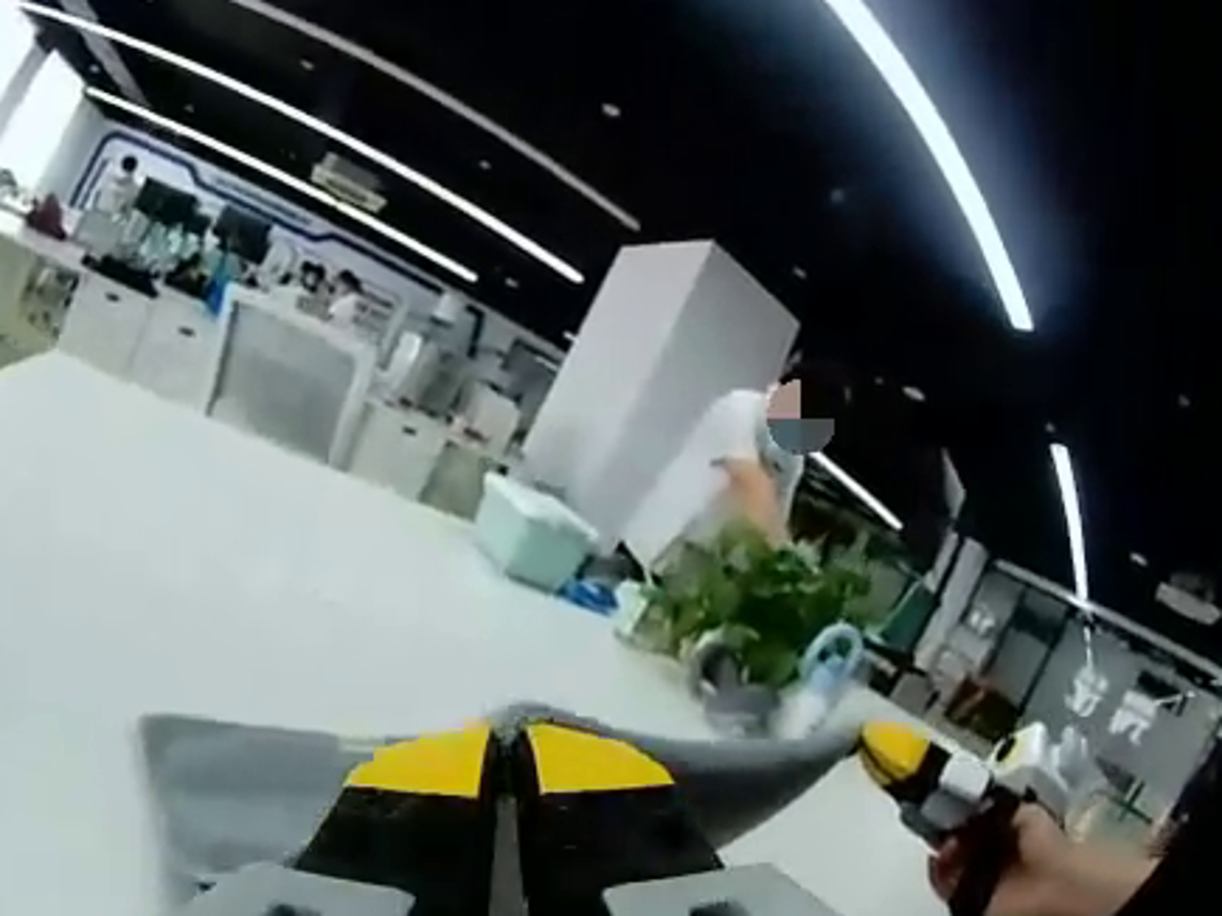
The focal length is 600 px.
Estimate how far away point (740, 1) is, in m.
1.758
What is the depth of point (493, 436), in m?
3.658
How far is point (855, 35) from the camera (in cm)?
126.4
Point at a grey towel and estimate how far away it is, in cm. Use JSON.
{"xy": [231, 774], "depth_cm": 28.6}
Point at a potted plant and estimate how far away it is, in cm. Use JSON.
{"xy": [751, 599], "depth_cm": 88.3}
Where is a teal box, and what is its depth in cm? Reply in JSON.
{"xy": [532, 532], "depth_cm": 104.6}
